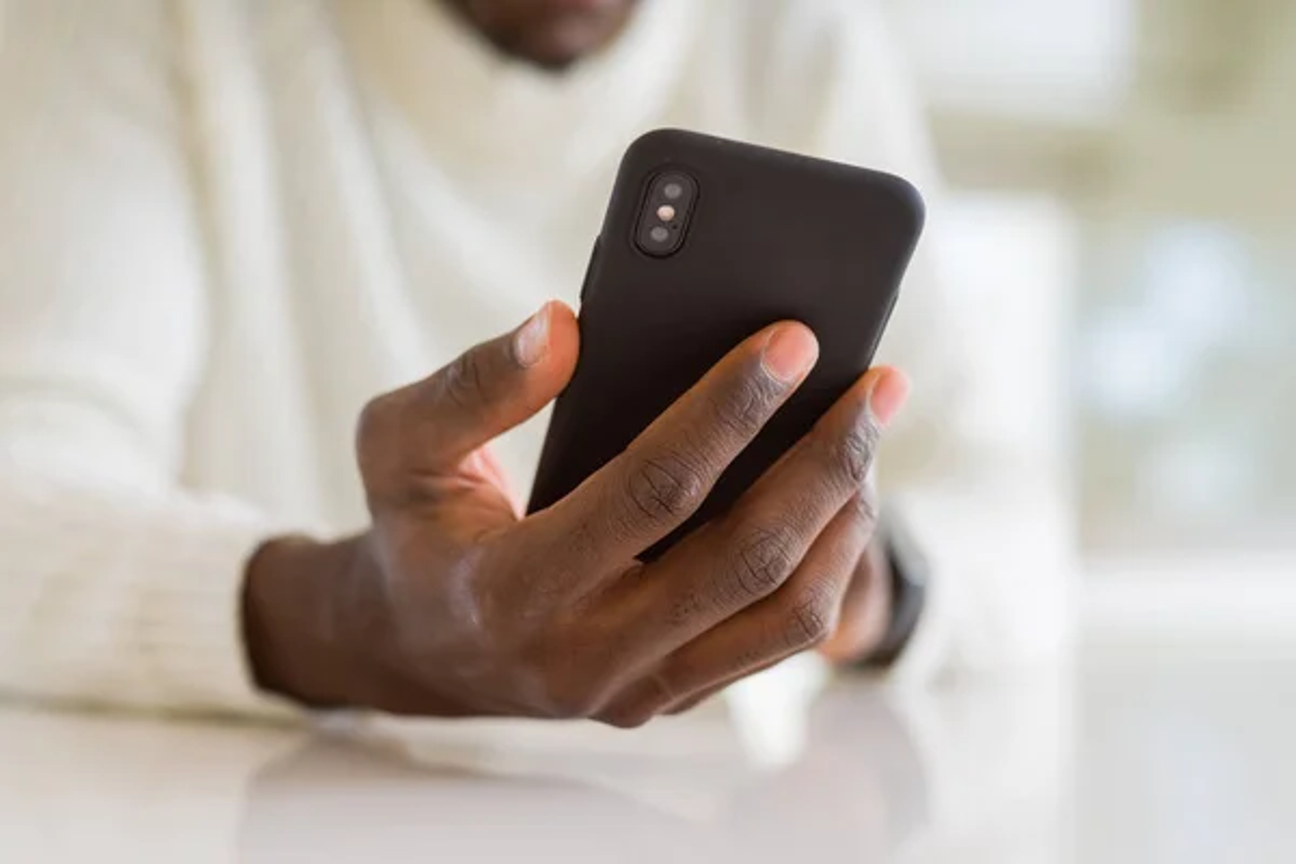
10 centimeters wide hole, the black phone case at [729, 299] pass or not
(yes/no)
yes
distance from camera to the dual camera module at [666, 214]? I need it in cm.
approx. 53.9 centimeters
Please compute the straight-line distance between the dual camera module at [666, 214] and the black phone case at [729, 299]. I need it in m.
approx. 0.026 meters
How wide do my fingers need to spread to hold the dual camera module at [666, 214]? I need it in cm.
approx. 1.1 centimeters
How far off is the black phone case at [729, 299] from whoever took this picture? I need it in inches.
approx. 21.5 inches
